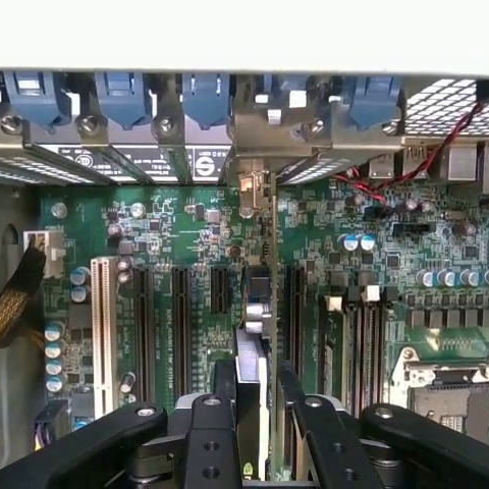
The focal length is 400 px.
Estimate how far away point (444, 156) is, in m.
0.196
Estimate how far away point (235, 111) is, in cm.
10.5
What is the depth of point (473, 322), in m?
0.222
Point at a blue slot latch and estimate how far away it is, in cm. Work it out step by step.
Position in the image: (204, 100)
Edge pixels: (182, 100), (229, 100)
Apparent size = 229 − 182 = 47 px
Physical size ≈ 1.1 cm
Depth = focal length × physical size ÷ apparent size = 400 × 1.1 ÷ 47 = 9.4 cm
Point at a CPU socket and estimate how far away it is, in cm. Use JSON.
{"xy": [454, 392], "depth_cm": 22.8}
